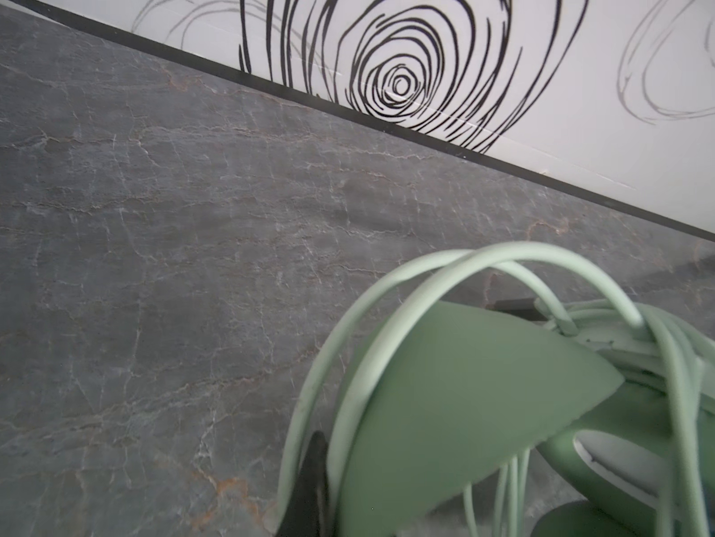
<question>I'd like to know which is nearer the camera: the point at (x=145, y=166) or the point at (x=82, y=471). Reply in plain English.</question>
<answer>The point at (x=82, y=471) is nearer the lens.</answer>
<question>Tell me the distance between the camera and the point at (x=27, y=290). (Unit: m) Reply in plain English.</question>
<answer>About 0.152 m from the camera.</answer>
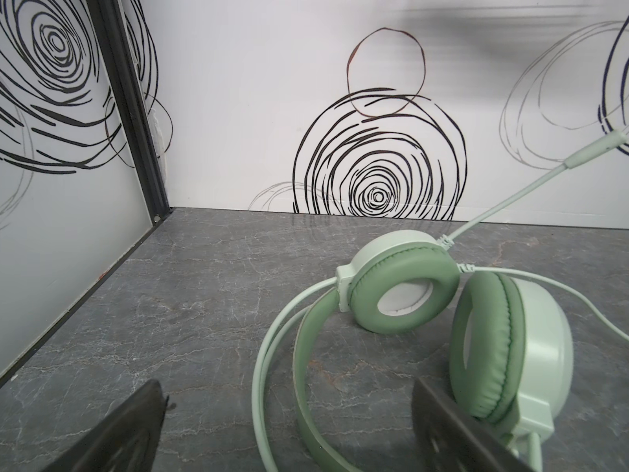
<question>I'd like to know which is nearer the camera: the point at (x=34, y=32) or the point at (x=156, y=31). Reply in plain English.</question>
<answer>The point at (x=34, y=32) is nearer the lens.</answer>
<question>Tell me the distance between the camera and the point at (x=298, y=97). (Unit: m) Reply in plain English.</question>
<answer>About 0.449 m from the camera.</answer>
